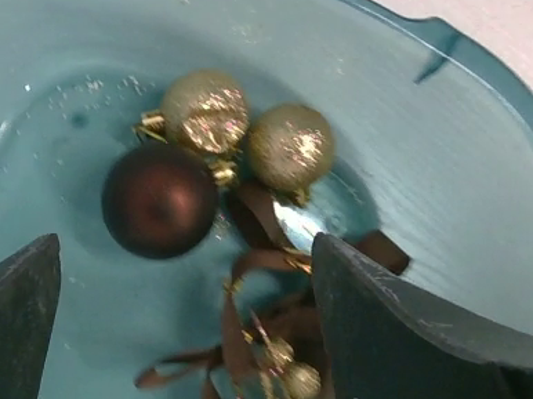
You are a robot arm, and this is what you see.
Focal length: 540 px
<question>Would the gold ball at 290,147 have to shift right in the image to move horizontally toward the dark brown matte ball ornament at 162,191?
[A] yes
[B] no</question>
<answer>B</answer>
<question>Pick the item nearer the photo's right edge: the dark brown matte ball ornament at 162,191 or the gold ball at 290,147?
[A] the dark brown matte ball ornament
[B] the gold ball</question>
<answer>B</answer>
